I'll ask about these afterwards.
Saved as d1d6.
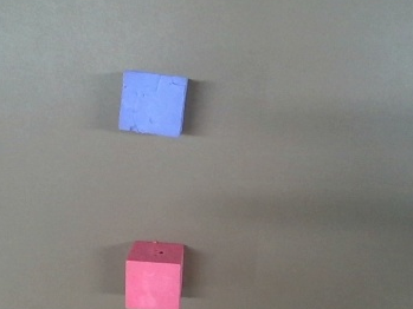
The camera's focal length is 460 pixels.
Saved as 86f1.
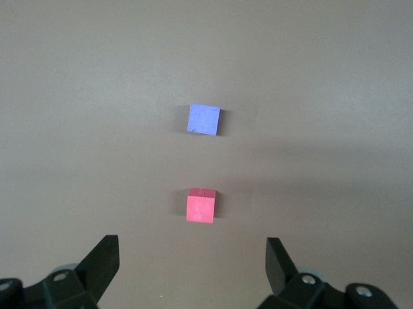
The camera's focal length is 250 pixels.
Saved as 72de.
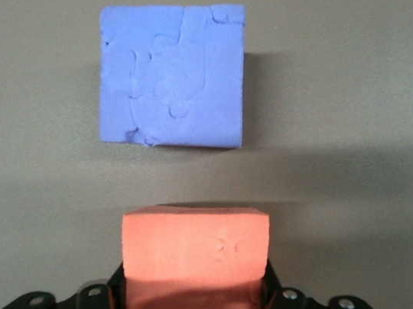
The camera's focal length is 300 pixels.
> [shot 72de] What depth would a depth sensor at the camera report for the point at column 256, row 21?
18 cm
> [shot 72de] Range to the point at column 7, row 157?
20 cm
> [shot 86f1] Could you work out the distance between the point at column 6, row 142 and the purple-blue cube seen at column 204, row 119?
50 cm
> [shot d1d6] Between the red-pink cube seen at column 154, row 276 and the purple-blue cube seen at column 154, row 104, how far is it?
18 cm
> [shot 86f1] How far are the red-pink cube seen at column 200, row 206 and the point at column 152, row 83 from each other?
30 cm
